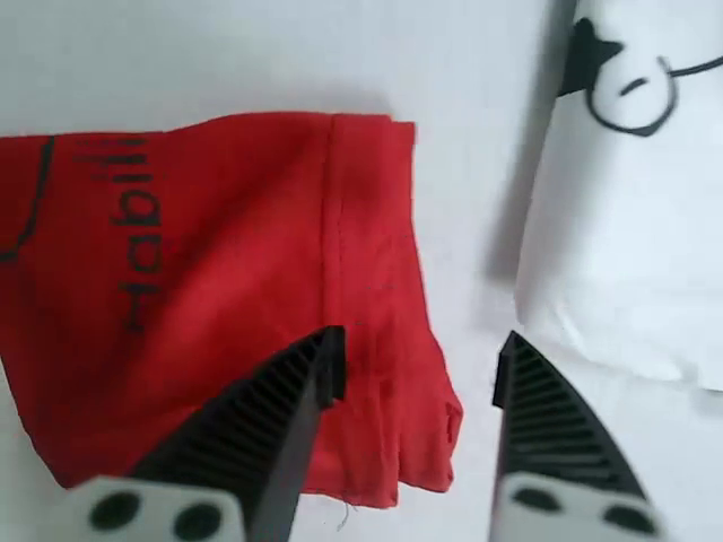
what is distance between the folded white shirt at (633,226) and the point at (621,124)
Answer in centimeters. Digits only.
3.1
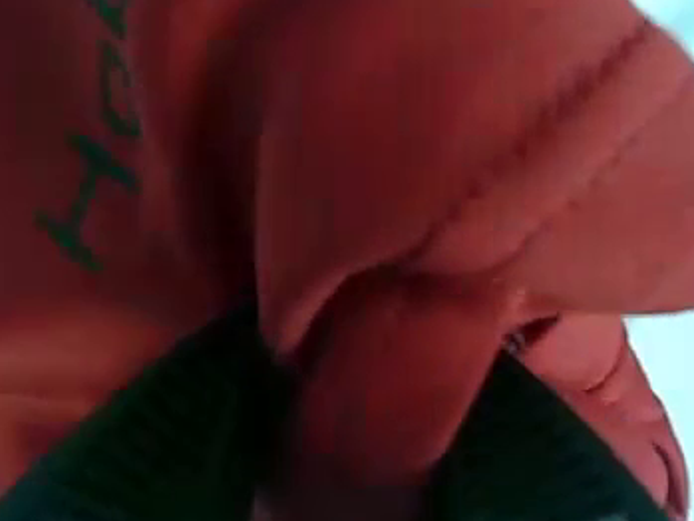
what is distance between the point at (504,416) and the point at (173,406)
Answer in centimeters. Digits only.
3.9
